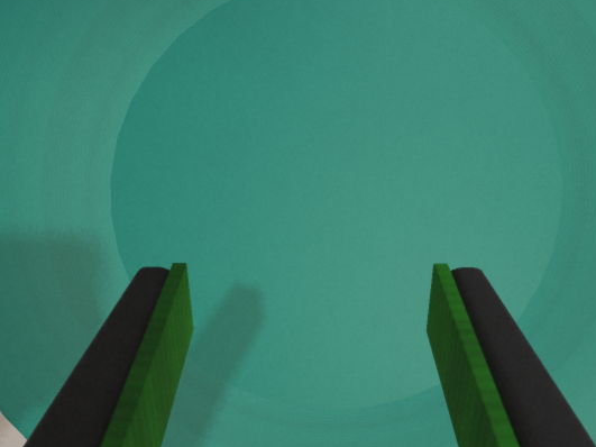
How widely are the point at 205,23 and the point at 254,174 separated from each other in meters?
0.050

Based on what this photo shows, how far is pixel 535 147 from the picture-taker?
0.629 feet

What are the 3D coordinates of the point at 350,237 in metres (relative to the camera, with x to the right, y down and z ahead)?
(0.018, 0.005, 0.203)

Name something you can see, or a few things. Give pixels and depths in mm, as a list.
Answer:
- plate (310,179): 197 mm

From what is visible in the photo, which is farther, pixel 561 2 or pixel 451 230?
pixel 451 230

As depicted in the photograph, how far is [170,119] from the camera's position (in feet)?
0.632

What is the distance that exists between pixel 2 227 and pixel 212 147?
7.2cm

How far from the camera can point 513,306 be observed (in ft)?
0.684

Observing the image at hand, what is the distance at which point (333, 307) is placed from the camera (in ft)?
0.691

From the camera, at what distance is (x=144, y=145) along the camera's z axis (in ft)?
0.641

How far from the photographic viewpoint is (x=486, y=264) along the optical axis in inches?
8.04

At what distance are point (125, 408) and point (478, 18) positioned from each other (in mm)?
158

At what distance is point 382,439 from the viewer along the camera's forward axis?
22.2 cm

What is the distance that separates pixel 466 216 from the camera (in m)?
0.199

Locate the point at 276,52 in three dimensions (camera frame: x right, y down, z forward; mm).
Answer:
(-7, -54, 185)

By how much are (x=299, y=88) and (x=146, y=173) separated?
0.190ft
